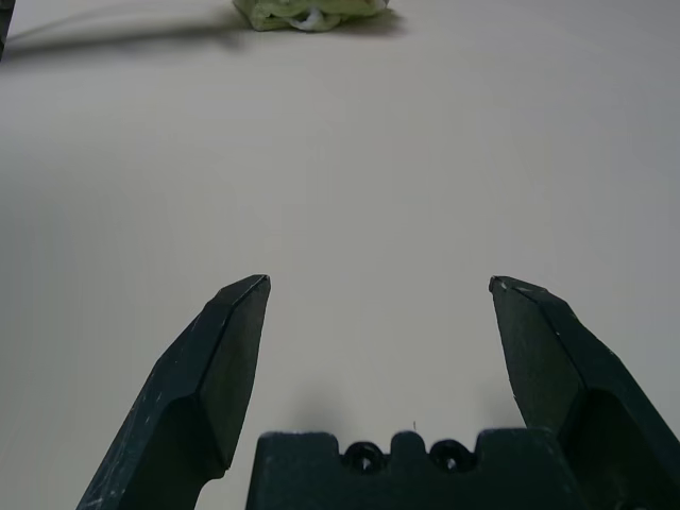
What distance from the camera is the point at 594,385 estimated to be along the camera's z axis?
0.08 m

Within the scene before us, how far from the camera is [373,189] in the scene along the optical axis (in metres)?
0.26

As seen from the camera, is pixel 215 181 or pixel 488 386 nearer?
pixel 488 386

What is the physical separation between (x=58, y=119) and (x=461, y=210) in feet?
0.95

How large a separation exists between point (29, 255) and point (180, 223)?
0.07m

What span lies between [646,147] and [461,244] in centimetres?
21.5

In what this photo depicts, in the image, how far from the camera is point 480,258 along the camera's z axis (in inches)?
9.03

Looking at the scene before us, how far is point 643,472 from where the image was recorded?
0.227 ft

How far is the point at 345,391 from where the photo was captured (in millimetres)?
170

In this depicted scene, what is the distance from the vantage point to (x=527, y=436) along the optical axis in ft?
0.21

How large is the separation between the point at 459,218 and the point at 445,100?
15.9 centimetres

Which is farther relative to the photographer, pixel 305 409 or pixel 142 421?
pixel 305 409

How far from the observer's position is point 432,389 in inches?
6.86

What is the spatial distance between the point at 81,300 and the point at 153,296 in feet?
0.11

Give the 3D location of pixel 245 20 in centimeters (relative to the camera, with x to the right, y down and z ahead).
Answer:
(-10.5, -26.4, 47.2)

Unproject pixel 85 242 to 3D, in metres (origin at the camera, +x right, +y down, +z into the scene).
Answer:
(-0.132, -0.006, 0.216)

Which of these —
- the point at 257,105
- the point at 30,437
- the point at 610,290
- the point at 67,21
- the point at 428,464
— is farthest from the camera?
the point at 67,21

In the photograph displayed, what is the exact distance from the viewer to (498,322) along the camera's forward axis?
120 millimetres

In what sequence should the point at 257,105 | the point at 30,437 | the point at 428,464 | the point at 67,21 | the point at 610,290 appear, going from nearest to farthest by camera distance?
the point at 428,464, the point at 30,437, the point at 610,290, the point at 257,105, the point at 67,21

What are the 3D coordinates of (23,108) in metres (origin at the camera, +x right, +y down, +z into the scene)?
(-0.232, -0.107, 0.305)

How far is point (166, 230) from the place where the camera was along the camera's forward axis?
0.745ft

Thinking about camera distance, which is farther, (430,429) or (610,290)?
(610,290)

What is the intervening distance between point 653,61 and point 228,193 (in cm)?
50.7
